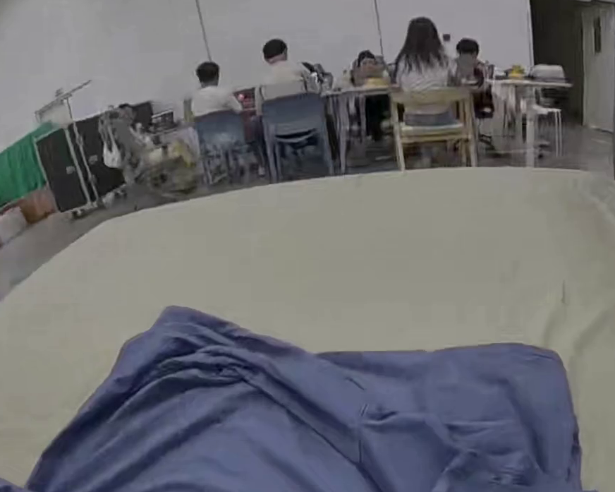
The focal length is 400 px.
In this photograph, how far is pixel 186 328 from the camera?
1.975 ft

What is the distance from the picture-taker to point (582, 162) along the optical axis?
340.9 cm

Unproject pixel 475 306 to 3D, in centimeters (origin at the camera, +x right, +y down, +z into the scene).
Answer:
(23.6, 7.8, 52.9)

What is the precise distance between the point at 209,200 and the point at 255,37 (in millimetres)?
5244

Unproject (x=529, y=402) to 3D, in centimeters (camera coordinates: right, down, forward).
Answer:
(21.1, 14.1, 32.1)

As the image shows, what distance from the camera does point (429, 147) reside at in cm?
330.8

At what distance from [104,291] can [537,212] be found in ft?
3.332

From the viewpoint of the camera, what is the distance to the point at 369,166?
387.6 centimetres

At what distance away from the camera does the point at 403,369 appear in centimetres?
42.2

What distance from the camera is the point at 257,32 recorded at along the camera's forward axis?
570.5 cm

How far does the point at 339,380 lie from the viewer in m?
0.417

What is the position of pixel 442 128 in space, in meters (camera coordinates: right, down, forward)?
(0.923, -0.879, 2.738)

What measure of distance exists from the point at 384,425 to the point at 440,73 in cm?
276.2

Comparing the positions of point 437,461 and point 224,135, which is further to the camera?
point 224,135

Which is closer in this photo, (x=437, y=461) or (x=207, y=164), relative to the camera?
(x=437, y=461)

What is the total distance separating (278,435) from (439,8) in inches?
240.89

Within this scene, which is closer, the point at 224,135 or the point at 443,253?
the point at 443,253

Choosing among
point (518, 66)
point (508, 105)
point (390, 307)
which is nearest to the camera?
point (390, 307)

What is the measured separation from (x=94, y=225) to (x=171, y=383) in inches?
184.42

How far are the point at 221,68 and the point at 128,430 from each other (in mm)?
6492

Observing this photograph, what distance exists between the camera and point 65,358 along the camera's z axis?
0.648 m

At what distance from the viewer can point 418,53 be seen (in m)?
2.591

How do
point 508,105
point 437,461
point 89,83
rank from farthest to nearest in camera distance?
point 89,83 > point 508,105 > point 437,461
